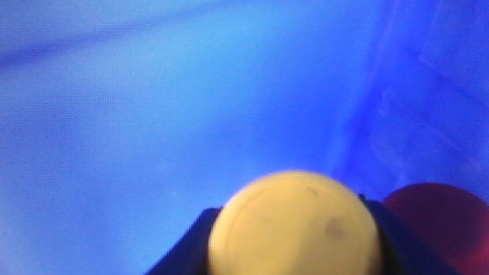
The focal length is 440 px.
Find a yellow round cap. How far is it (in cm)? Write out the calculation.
Pixel: (296, 263)
Edge pixels: (208, 256), (380, 256)
Apparent span = 380 − 208 = 172 px
Real span ≈ 3.5 cm
Depth = focal length × real span ÷ apparent span = 440 × 3.5 ÷ 172 = 9.0 cm
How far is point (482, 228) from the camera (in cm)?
12.6
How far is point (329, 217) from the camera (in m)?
0.093
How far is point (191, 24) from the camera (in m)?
0.098
